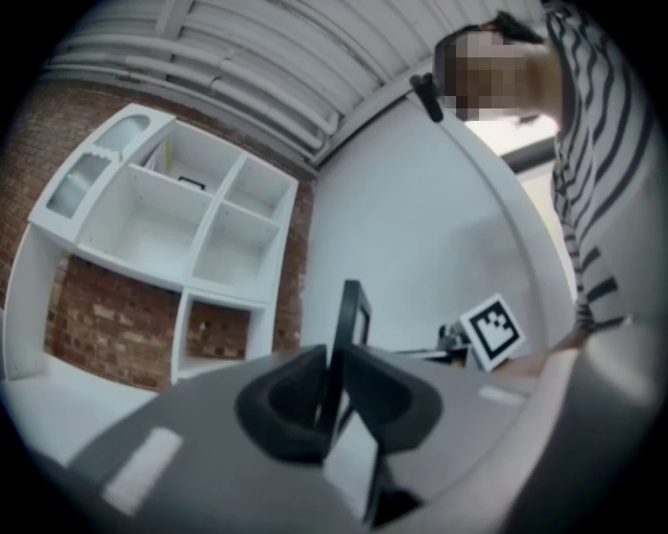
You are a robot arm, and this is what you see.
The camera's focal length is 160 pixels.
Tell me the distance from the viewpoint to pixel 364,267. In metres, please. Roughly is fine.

Close to 0.73 metres.

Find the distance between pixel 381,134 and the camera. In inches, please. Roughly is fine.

Depth: 38 inches.

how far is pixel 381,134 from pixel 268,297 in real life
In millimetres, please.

My estimate is 1344 millimetres.

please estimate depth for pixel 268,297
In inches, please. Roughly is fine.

The camera is 21 inches from pixel 268,297.

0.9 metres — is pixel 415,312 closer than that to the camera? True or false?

true

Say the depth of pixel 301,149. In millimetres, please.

Looks like 1140 millimetres.

